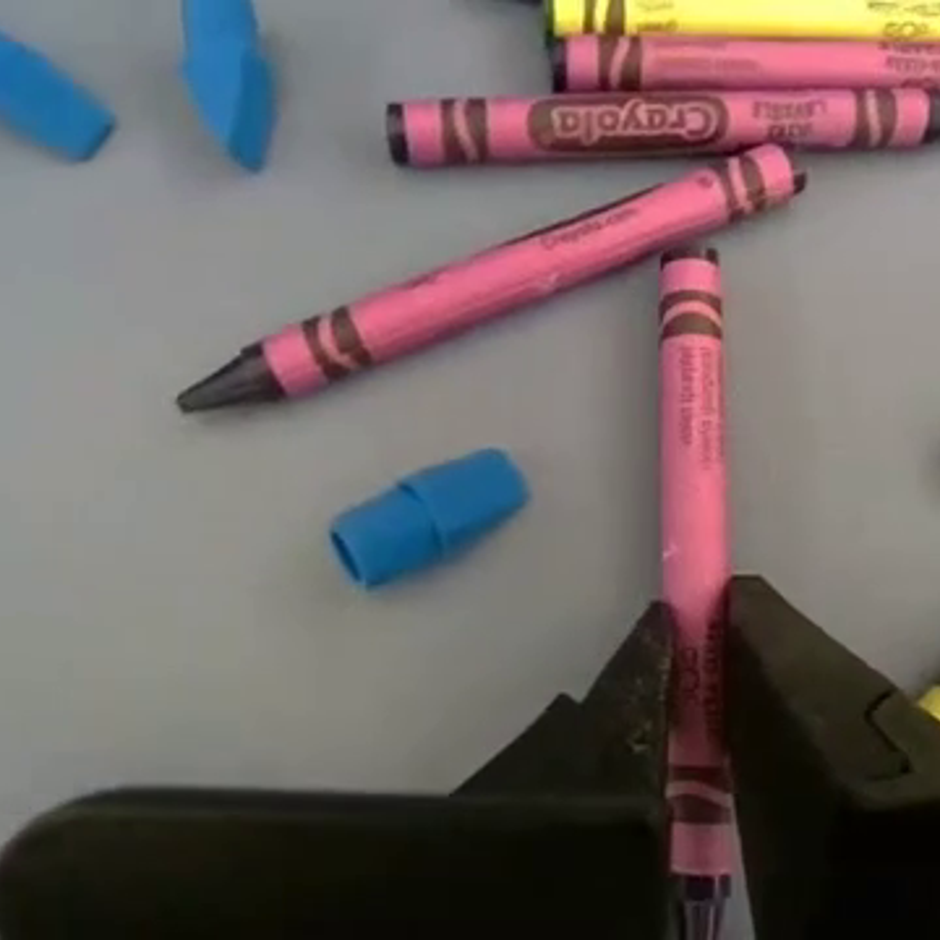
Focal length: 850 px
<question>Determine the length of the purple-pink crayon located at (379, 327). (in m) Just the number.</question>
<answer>0.089</answer>
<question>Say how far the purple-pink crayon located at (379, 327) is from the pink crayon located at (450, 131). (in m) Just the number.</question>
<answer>0.031</answer>
